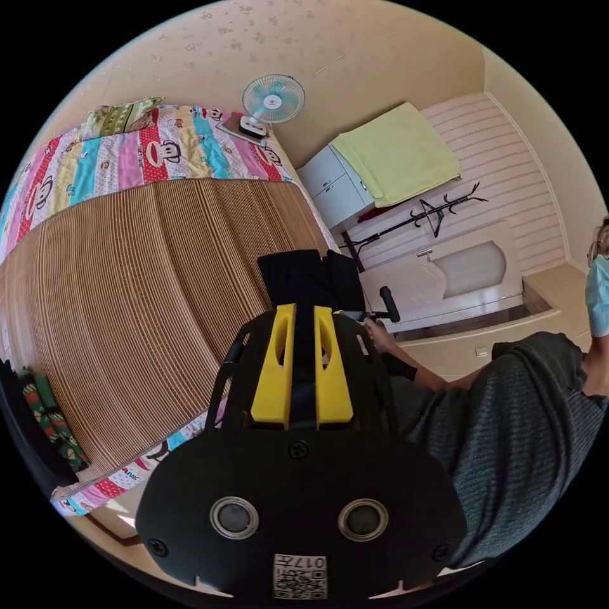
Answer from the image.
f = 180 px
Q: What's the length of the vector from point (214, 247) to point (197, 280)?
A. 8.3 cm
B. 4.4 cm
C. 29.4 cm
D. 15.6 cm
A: D
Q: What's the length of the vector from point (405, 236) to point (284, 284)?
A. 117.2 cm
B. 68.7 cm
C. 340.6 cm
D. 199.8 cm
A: D
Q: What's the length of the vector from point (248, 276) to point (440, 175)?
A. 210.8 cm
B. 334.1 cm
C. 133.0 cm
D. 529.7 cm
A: A
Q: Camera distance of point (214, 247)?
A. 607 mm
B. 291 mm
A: A
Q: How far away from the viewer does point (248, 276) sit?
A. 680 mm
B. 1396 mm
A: A
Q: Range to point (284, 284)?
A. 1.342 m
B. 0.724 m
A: B
